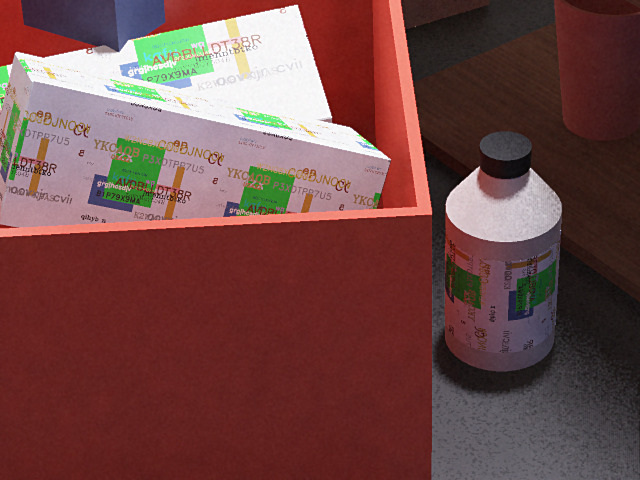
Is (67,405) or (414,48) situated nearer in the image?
(67,405)

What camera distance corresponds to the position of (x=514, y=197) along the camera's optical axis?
987mm

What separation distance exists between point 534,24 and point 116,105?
60.2 cm

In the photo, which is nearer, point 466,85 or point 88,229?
point 88,229

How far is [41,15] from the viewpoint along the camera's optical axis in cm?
108.8

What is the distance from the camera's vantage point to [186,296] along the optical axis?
32.85 inches

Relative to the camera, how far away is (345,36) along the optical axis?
1203 millimetres

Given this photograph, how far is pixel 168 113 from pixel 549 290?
0.936 ft

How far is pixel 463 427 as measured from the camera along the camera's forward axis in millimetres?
1010

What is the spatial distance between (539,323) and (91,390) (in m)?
0.300

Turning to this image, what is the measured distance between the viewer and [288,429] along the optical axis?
89.1 cm

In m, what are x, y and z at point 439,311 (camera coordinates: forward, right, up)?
(1.096, 0.077, -0.046)

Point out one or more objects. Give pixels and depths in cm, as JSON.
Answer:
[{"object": "box", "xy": [165, 153], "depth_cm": 86.8}]

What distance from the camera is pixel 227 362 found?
2.825 ft

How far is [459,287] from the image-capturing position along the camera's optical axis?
3.361 feet

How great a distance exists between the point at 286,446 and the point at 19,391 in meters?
0.142

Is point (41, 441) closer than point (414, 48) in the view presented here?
Yes

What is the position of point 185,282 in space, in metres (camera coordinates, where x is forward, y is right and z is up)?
(0.829, -0.065, -0.021)
